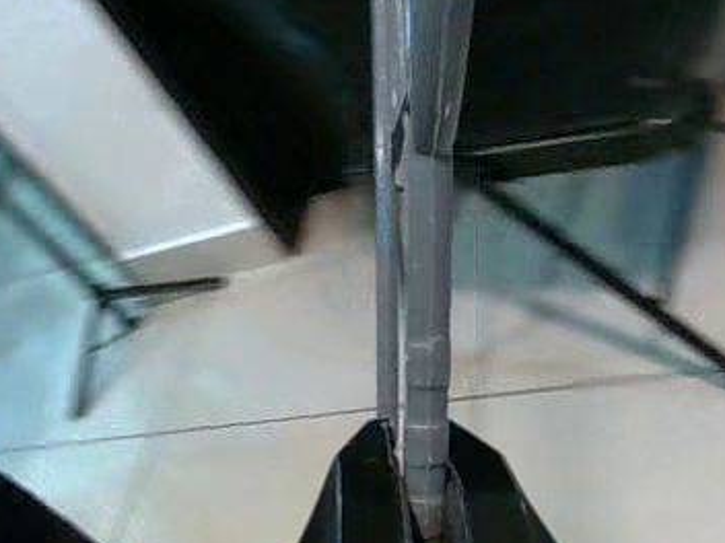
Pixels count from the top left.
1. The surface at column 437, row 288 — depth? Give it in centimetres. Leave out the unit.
8.2
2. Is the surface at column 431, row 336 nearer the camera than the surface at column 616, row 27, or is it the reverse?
surface at column 431, row 336
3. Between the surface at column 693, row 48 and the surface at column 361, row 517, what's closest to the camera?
surface at column 361, row 517
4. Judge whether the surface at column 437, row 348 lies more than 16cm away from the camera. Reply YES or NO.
NO
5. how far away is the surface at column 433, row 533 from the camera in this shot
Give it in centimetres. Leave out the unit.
8.3
